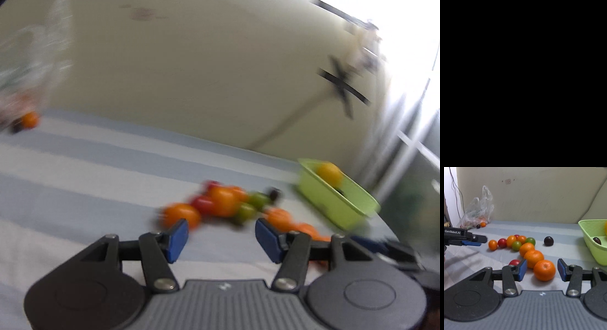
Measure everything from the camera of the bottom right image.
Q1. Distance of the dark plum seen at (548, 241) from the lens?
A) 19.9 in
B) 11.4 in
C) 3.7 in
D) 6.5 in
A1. B) 11.4 in

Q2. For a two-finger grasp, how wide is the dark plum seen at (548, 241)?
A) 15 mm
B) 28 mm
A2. B) 28 mm

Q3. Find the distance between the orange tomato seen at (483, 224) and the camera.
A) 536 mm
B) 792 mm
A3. A) 536 mm

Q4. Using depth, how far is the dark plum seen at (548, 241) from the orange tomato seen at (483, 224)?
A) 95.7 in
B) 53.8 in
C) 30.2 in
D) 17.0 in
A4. D) 17.0 in

